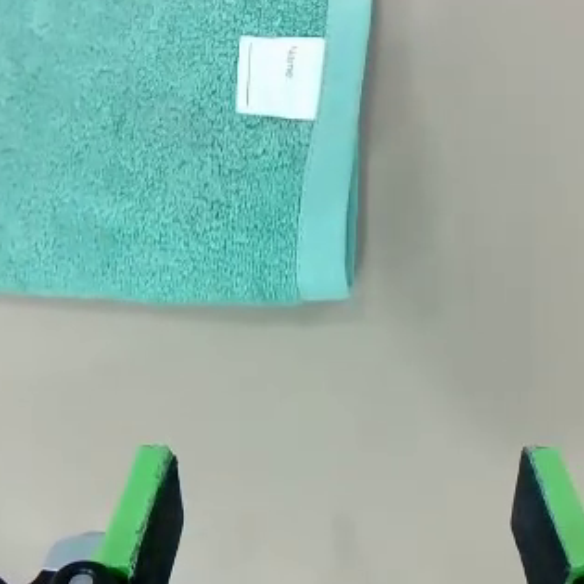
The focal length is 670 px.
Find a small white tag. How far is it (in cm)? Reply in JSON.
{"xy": [280, 69], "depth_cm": 25.3}
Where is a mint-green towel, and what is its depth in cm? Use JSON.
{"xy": [4, 82], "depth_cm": 26.1}
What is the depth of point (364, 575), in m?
0.314
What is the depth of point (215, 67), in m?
0.255
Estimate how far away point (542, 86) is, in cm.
24.9
